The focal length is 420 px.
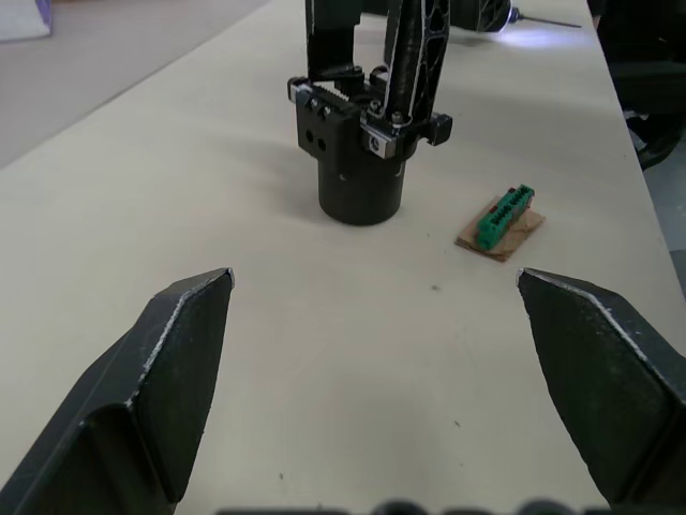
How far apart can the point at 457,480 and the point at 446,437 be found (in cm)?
1.3

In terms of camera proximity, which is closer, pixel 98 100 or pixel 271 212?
pixel 271 212

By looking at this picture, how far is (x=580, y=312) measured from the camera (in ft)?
0.253

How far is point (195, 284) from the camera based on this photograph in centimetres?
8.3

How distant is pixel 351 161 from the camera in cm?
20.0

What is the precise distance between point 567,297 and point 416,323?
0.328ft

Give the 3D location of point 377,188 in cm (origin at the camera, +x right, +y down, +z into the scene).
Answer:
(1.7, -3.5, 21.5)

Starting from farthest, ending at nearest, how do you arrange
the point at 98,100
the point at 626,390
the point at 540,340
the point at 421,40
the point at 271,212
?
the point at 98,100 > the point at 271,212 > the point at 421,40 > the point at 540,340 > the point at 626,390

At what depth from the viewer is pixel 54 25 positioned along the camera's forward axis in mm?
487

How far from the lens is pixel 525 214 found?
0.226 metres

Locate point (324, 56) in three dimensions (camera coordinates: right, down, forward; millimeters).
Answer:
(-10, -98, 206)

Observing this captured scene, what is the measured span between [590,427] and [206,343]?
0.071 meters

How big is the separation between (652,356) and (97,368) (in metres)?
0.083

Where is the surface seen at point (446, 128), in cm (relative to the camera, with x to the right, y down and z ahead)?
(4.7, -6.0, 19.6)

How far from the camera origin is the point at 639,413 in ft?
0.203

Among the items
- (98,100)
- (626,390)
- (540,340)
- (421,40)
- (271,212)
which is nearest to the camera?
(626,390)

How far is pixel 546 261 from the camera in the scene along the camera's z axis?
0.671ft

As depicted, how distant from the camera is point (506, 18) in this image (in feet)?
1.404

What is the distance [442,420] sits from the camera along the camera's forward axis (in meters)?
0.140

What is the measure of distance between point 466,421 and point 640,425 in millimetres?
82

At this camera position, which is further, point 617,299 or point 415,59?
point 415,59

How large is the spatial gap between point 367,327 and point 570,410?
10.2 cm

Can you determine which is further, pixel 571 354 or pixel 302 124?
pixel 302 124
